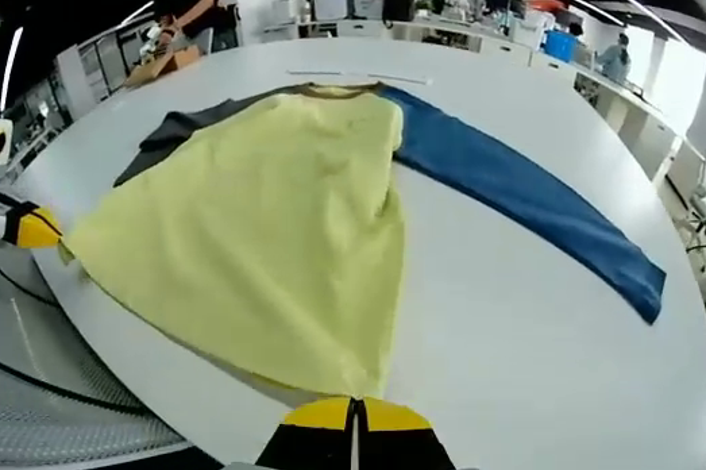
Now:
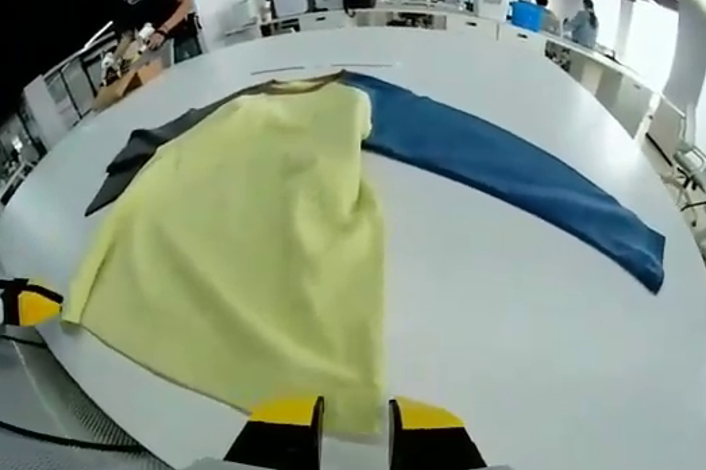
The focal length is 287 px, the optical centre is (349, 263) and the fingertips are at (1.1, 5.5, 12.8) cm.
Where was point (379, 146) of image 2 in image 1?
[407, 159]
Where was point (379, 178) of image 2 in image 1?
[406, 189]
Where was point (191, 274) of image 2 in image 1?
[219, 254]
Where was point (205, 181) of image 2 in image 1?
[241, 170]
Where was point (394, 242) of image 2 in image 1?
[414, 250]
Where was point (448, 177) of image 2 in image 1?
[470, 196]
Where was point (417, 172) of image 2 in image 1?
[442, 188]
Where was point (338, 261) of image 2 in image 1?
[361, 260]
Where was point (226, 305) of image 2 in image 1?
[251, 287]
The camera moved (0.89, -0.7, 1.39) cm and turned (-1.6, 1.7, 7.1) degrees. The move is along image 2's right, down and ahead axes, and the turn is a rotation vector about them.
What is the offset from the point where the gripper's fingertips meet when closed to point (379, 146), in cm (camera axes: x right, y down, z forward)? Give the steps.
In image 1: (407, 159)
Lens distortion: small
With the camera's turn undone = (407, 159) rotated by (1.6, -1.7, -7.1) degrees = (385, 144)
Disparity in x = 385 - 379 = 6 px, too small to triangulate
Estimated depth: about 23.6 cm
Right of the camera: about 2.6 cm
Down from the camera: about -10.2 cm
From the fingertips = (right, down, depth) - fingertips = (2.6, -10.2, 23.6) - (1.1, 5.5, 12.8) = (1.5, -15.7, 10.8) cm
Between the fingers? no
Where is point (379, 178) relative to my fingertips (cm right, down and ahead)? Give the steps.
In image 1: (406, 189)
Lens distortion: small
With the camera's turn undone = (406, 189) rotated by (1.6, -1.7, -7.1) degrees = (388, 175)
Disparity in x = 388 - 379 = 9 px, too small to triangulate
Estimated depth: about 20.4 cm
Right of the camera: about 2.2 cm
Down from the camera: about -6.2 cm
From the fingertips = (right, down, depth) - fingertips = (2.2, -6.2, 20.4) - (1.1, 5.5, 12.8) = (1.1, -11.7, 7.6) cm
Between the fingers? no
